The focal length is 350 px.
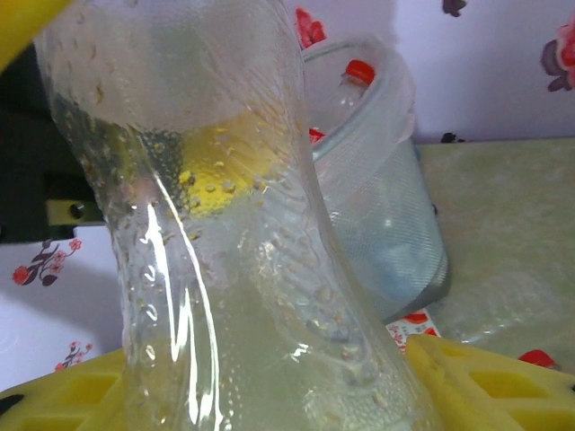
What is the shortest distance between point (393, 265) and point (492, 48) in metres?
0.369

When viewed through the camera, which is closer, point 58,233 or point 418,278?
point 58,233

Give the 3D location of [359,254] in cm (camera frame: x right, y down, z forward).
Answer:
(6.1, 3.4, 30.8)

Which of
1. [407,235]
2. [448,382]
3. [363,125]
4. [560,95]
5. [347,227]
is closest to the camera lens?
[448,382]

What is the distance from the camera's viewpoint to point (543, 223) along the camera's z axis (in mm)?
421

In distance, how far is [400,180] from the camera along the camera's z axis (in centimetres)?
31.3

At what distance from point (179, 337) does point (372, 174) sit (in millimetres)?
243

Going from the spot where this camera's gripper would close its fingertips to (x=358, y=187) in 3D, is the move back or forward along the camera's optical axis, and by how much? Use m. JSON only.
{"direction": "forward", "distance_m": 0.184}

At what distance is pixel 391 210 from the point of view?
31.5 cm

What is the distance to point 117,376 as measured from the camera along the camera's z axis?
70 millimetres

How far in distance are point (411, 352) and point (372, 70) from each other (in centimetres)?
30.2

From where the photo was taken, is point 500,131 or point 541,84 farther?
point 500,131

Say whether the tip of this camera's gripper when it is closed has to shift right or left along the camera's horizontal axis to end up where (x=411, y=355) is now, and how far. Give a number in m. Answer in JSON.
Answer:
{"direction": "right", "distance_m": 0.028}

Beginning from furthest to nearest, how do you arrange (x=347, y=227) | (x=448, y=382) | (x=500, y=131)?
(x=500, y=131)
(x=347, y=227)
(x=448, y=382)

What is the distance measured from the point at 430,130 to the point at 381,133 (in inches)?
17.15

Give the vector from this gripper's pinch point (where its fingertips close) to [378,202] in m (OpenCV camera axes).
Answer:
(0.074, -0.048, 0.207)

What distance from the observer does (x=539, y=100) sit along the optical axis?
0.499 m

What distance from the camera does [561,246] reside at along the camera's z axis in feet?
1.279

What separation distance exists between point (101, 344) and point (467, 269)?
0.679 m

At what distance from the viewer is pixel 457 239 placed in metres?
0.468

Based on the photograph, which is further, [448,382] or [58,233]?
[58,233]

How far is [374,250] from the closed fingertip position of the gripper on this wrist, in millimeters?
235

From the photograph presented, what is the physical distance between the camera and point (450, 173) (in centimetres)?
56.2

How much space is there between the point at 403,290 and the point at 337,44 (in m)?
0.270

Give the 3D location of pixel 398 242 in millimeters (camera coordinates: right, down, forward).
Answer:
(104, 26, 335)

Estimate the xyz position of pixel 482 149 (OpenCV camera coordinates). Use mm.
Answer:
(312, -108, 564)

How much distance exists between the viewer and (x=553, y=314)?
1.138 feet
